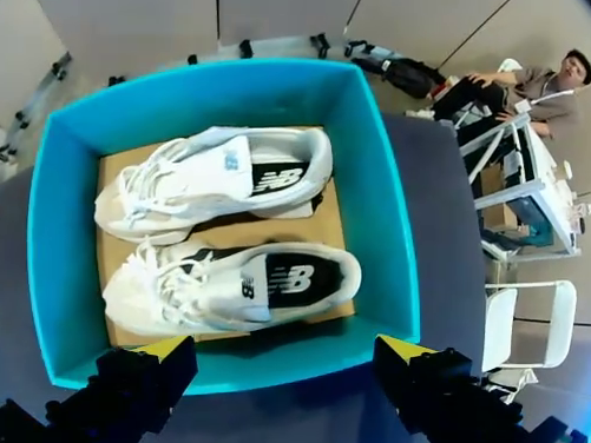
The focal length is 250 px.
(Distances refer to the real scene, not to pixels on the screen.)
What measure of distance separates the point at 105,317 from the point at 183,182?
9.30 inches

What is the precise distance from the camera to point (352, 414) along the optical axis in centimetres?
29.3

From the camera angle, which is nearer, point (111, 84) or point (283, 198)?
point (283, 198)

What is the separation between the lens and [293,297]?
26.3 cm

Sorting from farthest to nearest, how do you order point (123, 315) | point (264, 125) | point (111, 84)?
point (111, 84), point (264, 125), point (123, 315)

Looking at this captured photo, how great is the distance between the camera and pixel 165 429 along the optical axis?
0.770 ft

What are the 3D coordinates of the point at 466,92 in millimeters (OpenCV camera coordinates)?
(1040, -822, 1100)

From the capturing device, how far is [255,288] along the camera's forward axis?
7.51 inches

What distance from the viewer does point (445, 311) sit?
357 millimetres

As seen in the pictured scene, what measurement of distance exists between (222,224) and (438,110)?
5.496ft

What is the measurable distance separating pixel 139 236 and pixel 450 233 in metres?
0.48

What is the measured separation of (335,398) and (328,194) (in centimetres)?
30.1

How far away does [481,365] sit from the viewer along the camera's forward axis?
0.36 metres

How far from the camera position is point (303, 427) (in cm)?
27.6

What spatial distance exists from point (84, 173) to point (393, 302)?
0.42m

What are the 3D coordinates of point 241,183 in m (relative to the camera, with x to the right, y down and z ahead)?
(-0.049, -0.035, 0.220)

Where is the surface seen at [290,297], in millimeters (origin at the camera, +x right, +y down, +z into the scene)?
(-5, 83, 262)

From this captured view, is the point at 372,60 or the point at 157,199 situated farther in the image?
the point at 372,60

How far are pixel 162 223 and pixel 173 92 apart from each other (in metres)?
0.15

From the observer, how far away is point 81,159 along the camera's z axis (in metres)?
0.24

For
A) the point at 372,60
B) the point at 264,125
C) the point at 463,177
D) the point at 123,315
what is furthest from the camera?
the point at 372,60

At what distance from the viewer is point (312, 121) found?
0.35 meters
